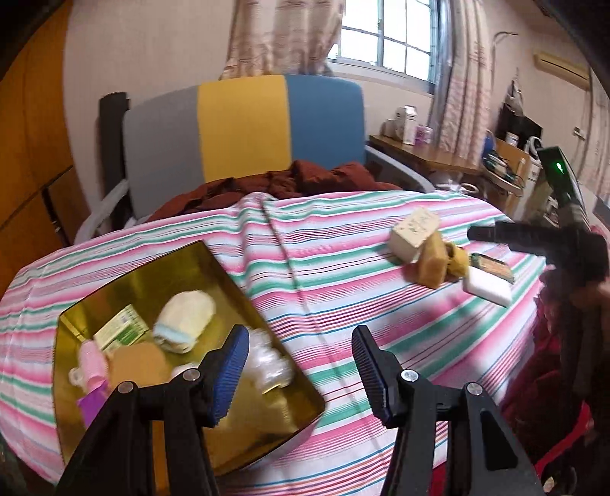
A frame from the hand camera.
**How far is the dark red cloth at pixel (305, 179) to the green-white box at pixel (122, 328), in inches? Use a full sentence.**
A straight line from the dark red cloth at pixel (305, 179) to the green-white box at pixel (122, 328) would be 27 in long.

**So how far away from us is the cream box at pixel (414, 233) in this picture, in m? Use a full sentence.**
From the lens, the cream box at pixel (414, 233) is about 0.35 m away.

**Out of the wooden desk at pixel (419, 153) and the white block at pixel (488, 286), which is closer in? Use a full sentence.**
Comparing the wooden desk at pixel (419, 153) and the white block at pixel (488, 286), the smaller distance from the camera belongs to the white block.

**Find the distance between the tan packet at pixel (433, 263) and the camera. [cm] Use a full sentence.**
Along the camera's viewing axis, the tan packet at pixel (433, 263) is 30 cm out.

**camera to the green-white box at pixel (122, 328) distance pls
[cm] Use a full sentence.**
The green-white box at pixel (122, 328) lies at roughly 22 cm from the camera.

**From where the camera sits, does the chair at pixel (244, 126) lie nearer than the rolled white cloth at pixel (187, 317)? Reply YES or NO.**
NO

